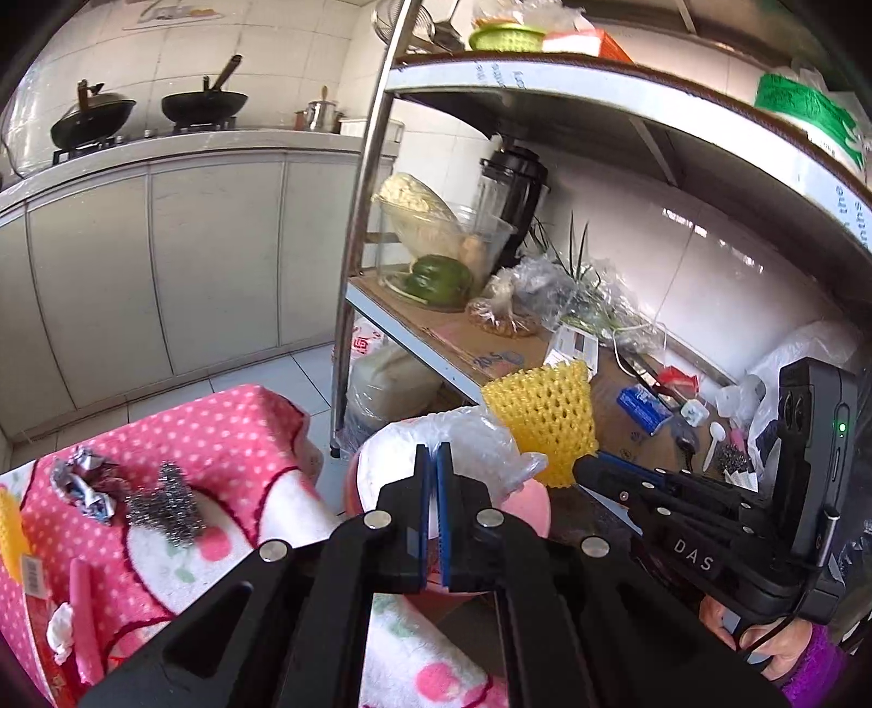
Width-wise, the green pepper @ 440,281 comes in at 0.100 m.
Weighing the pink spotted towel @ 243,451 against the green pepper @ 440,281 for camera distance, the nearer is the pink spotted towel.
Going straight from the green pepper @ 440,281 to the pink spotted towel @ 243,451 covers 0.369 m.
